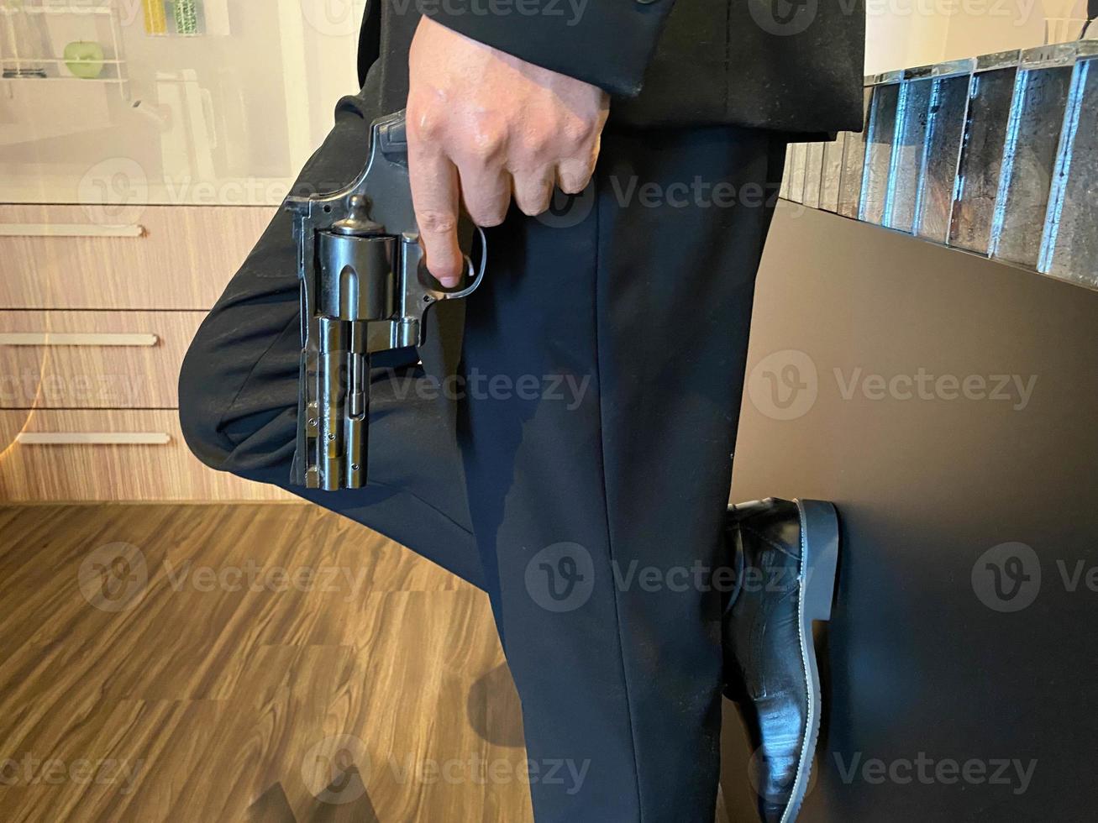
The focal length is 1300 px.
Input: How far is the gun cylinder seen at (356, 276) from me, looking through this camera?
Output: 25.8 in from the camera.
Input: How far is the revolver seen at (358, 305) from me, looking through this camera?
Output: 26.1 in from the camera.
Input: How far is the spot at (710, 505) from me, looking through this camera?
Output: 26.7 in from the camera.
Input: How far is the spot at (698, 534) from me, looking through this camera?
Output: 26.7 in from the camera.
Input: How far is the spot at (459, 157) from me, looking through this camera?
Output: 22.2 in from the camera.
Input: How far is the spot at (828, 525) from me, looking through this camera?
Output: 29.1 in from the camera.
